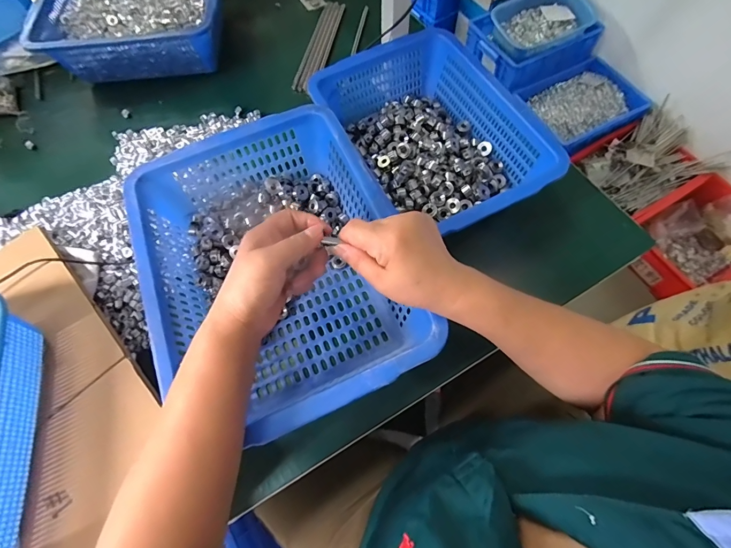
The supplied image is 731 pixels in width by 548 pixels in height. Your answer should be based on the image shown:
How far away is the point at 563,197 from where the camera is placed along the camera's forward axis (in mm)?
494

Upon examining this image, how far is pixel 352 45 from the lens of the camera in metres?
0.675

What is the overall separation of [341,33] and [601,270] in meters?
0.647

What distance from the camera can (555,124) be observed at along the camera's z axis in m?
1.373

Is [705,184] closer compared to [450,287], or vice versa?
[450,287]

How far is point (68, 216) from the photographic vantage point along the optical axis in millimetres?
511

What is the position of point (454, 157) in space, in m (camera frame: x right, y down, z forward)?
(0.123, -0.161, 0.485)

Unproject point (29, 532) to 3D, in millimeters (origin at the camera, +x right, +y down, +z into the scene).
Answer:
(-309, 238, 323)

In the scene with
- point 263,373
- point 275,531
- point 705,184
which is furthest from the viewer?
point 705,184

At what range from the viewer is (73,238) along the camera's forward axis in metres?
0.488

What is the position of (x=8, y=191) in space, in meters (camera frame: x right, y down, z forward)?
(-0.578, -0.133, 0.570)

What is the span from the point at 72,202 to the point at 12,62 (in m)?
0.369

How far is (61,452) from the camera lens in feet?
1.155

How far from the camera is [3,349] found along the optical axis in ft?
1.114

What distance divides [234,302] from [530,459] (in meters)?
0.250

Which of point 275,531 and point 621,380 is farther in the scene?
point 275,531

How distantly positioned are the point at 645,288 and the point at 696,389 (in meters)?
1.194

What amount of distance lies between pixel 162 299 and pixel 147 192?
15.1 cm

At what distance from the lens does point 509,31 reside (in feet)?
4.680

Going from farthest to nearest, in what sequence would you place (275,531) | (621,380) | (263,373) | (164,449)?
(275,531) > (263,373) > (621,380) > (164,449)

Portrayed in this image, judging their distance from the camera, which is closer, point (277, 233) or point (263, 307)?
point (263, 307)

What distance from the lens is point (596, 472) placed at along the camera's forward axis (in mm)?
217

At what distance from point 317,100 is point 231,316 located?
0.338 meters
